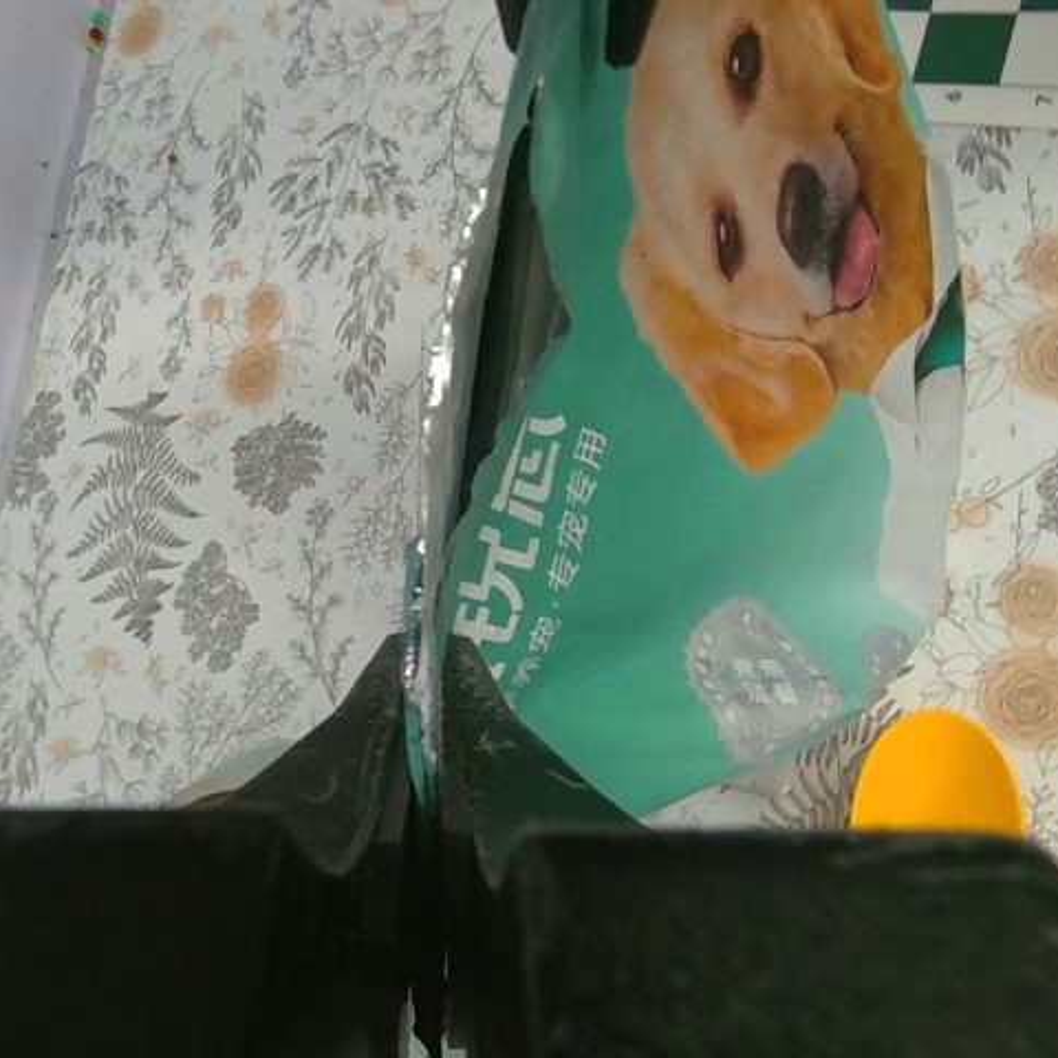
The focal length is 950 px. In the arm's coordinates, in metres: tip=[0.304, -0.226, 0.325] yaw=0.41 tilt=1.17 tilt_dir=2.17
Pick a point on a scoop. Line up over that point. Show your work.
Scoop: at (935, 783)
Going straight down, the gripper lands at: (714, 742)
Gap right in the image: about 0.086 m
Gap up in the image: about -0.018 m
Image right, in the arm's axes = (cos(yaw), sin(yaw)) = (cos(0.41), sin(0.41)) = (0.917, 0.399)
Image up, in the arm's axes = (-sin(yaw), cos(yaw)) = (-0.399, 0.917)
Move = gap right * image right + gap up * image up = 0.086 * (0.917, 0.399) + (-0.018) * (-0.399, 0.917) = (0.086, 0.018) m
New position = tip + move = (0.304, -0.226) + (0.086, 0.018) = (0.390, -0.208) m
Length of the move = sqrt(0.086^2 + 0.018^2) = 0.088 m
Already lined up (within 0.02 m)? 0.088 >= 0.02, so no
